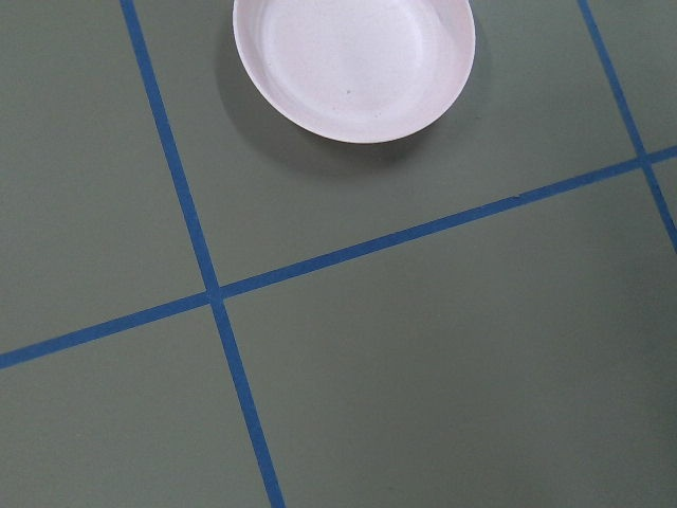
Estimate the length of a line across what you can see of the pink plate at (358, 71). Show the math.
True size ≈ 18.3 cm
Opposite edges: (246, 71), (469, 71)
Size in the image = 469 − 246 = 223 px
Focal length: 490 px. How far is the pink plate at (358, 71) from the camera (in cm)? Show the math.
Distance from the camera = focal length × true size / size in the image = 490 × 18.3 / 223 = 40.2 cm
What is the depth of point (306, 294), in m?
0.393
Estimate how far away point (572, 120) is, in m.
0.449
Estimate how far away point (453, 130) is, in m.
0.430
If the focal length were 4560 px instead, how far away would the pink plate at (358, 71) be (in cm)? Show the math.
Distance from the camera = focal length × true size / size in the image = 4560 × 18.3 / 223 = 374.2 cm
